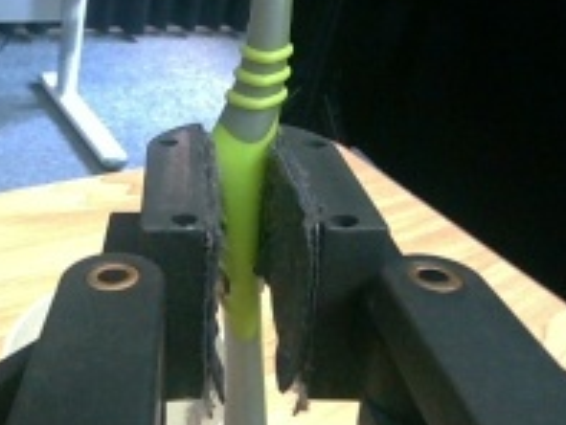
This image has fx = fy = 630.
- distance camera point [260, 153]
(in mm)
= 102
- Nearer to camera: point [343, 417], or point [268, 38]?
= point [268, 38]
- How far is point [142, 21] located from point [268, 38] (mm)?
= 2414
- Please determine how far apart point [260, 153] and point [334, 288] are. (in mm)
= 29
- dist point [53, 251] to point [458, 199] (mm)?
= 1134
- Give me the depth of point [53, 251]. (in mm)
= 367
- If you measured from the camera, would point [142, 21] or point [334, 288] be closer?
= point [334, 288]
